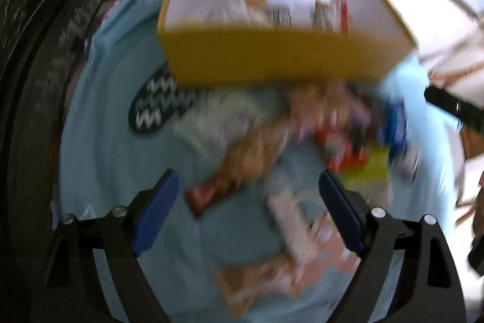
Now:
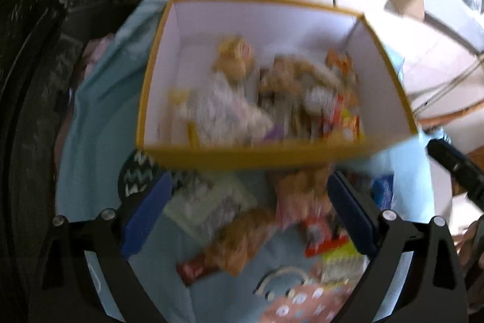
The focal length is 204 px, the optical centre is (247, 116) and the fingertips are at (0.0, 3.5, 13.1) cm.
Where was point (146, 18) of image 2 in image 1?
out of view
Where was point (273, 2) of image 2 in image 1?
out of view
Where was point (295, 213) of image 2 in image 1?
[311, 118]
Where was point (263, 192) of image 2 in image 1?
[275, 104]
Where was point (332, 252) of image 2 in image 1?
[355, 173]
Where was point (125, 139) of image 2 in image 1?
[137, 74]
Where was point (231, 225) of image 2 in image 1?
[245, 137]
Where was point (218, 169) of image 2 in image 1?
[230, 85]
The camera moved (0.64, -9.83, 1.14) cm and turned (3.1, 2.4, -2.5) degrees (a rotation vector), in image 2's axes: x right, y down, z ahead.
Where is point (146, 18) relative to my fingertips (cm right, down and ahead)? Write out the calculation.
Same point in image 1: out of view, so can't triangulate
Depth ≈ 25.4 cm
Right of the camera ≈ -15.4 cm
Down from the camera ≈ -14.9 cm
Offset = (right, down, depth) − fingertips = (-15.4, -14.9, 25.4) − (0.0, 3.5, 13.1) = (-15.4, -18.4, 12.3) cm
Between the fingers? no
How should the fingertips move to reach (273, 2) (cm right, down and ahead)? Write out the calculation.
Same point in image 1: out of view, so can't triangulate
Depth ≈ 27.5 cm
Right of the camera ≈ 4.0 cm
Down from the camera ≈ -17.5 cm
Offset = (right, down, depth) − fingertips = (4.0, -17.5, 27.5) − (0.0, 3.5, 13.1) = (4.0, -21.0, 14.4) cm
Between the fingers? no
